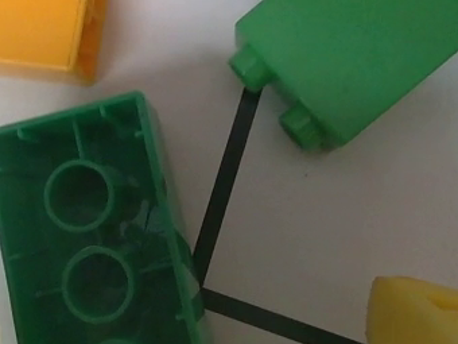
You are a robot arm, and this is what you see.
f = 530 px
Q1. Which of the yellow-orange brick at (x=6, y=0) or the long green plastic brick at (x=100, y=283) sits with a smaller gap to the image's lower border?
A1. the long green plastic brick

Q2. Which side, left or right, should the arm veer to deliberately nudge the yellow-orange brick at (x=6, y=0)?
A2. left

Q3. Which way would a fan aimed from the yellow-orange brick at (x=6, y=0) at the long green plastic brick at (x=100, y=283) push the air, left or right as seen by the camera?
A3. right

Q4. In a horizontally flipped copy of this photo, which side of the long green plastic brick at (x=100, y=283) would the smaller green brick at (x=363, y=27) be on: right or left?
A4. left

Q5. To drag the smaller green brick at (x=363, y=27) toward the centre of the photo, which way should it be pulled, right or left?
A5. left

